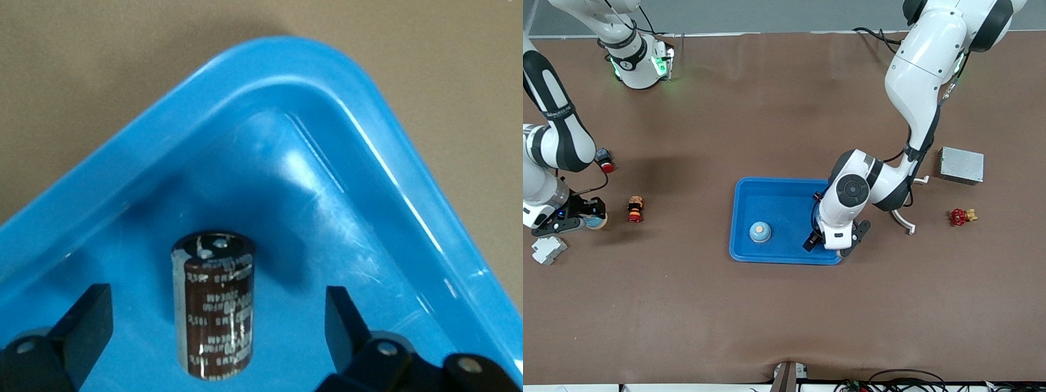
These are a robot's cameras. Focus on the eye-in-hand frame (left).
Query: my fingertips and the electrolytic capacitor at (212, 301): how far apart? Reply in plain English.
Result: It measures 40 mm.
